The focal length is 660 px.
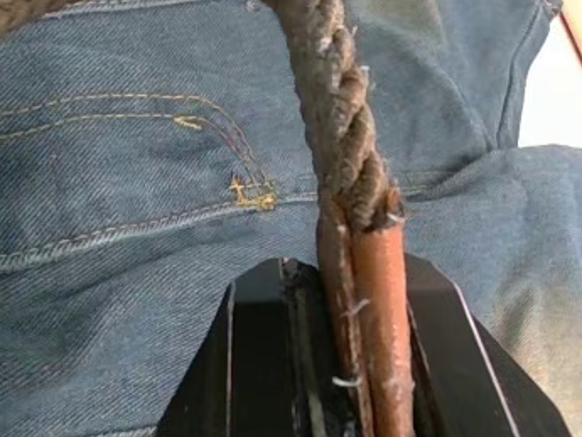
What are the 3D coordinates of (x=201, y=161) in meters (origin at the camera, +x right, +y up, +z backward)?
(-0.030, 0.019, -0.224)

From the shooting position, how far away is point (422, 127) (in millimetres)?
327

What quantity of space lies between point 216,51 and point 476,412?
207 millimetres

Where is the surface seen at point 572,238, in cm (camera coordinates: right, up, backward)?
(14.8, -1.1, -35.1)

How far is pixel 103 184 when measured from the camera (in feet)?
0.632

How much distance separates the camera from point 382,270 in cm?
6.4

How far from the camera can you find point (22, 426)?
14.6cm

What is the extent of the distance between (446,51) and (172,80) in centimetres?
18.8

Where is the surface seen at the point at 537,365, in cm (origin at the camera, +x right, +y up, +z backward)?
(11.3, -6.7, -30.3)

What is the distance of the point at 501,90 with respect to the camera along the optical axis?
1.320 feet

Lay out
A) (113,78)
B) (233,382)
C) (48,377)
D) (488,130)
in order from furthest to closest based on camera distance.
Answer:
(488,130) → (113,78) → (48,377) → (233,382)

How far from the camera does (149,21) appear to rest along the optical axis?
0.232 meters

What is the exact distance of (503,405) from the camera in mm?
62

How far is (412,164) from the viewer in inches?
12.40

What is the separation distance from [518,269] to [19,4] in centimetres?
25.4

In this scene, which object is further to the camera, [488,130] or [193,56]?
[488,130]

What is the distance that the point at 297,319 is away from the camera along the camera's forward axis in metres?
0.071

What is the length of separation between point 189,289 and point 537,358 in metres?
0.185

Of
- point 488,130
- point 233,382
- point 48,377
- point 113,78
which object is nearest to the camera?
point 233,382

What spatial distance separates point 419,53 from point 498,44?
4.32 inches

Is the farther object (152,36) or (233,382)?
(152,36)

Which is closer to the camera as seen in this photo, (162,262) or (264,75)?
(162,262)
